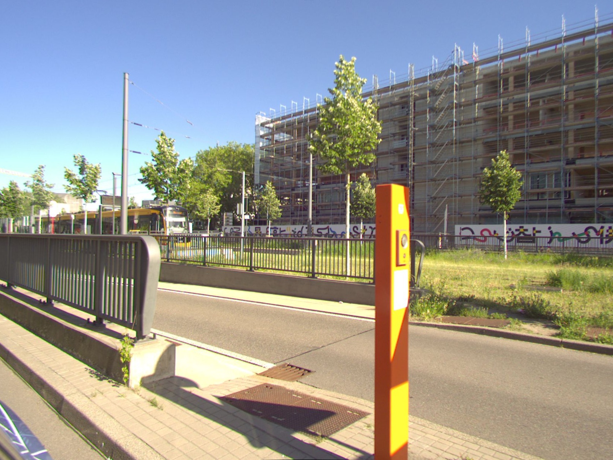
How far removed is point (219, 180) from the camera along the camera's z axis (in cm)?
6639

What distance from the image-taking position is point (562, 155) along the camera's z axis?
1653 inches

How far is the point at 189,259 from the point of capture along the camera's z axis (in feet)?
53.9

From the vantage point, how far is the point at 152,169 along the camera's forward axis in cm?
1647

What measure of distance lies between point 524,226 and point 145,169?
3414 cm

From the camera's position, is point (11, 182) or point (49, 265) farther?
point (11, 182)

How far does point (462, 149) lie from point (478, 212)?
7.43m

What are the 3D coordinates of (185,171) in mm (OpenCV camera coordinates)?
(-5382, -2550, 17074)

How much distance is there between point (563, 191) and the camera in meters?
36.3

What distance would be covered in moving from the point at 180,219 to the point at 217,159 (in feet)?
146

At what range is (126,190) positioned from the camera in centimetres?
2092

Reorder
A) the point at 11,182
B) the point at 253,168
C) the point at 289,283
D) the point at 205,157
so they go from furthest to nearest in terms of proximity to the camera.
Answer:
1. the point at 253,168
2. the point at 205,157
3. the point at 11,182
4. the point at 289,283

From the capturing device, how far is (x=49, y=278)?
5.44 metres

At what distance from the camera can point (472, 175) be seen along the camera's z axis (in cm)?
4124

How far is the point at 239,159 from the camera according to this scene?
7410 centimetres

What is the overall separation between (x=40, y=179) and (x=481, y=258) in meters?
32.7

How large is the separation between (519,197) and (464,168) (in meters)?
22.8

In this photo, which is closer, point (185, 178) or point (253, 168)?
point (185, 178)

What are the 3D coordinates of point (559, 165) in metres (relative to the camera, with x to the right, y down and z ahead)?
(25.05, -6.24, 37.41)

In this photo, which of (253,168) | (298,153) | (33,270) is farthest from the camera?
(253,168)

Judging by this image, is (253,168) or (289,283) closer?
(289,283)

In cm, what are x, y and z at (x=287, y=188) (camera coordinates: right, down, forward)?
(-305, -672, 6324)

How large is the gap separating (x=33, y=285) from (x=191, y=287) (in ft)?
22.0
